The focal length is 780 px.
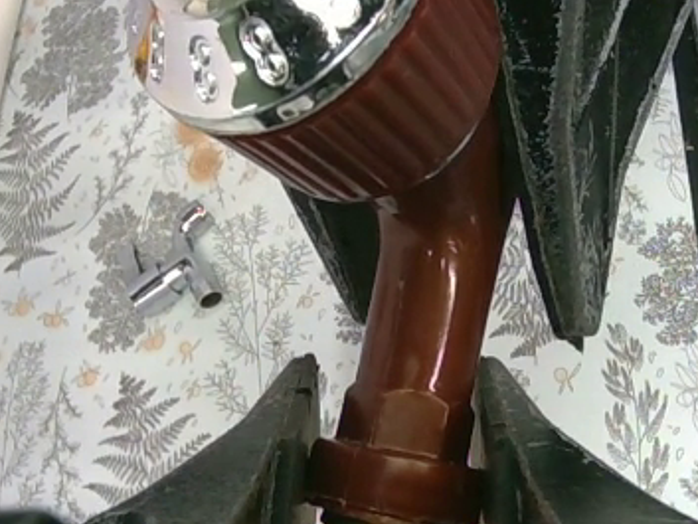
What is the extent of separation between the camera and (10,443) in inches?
23.01

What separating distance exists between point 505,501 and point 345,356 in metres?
0.435

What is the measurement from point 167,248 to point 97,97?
0.170 m

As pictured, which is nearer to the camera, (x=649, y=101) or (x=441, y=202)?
(x=441, y=202)

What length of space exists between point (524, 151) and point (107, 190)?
57.0 cm

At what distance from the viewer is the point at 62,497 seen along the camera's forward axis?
0.553 m

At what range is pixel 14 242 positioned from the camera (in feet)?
2.141

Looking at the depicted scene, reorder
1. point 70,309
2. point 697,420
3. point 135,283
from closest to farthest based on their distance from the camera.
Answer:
point 697,420 → point 135,283 → point 70,309

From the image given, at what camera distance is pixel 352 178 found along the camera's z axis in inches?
4.11

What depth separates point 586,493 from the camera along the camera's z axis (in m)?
0.078

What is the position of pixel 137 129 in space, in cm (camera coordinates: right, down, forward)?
(-17.1, -10.8, 64.9)

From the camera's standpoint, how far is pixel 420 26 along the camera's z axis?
0.293 feet

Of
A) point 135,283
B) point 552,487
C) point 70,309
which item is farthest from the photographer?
point 70,309

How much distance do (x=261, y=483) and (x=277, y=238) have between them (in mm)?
482

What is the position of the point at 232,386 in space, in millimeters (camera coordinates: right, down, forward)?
(-79, 85, 535)

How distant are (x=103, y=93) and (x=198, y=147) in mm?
120

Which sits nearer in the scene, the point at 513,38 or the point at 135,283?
the point at 513,38

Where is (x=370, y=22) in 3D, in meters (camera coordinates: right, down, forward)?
(0.003, -0.027, 0.087)

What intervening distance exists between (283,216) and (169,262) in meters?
0.089

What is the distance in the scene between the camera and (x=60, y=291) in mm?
618

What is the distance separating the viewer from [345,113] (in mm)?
93

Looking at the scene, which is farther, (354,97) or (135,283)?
(135,283)

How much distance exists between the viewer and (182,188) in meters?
0.610
